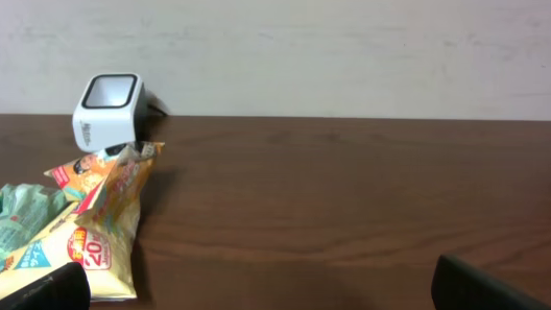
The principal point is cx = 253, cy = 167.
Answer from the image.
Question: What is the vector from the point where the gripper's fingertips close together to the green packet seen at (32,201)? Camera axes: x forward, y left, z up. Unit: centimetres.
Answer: (25.2, 22.8, -0.1)

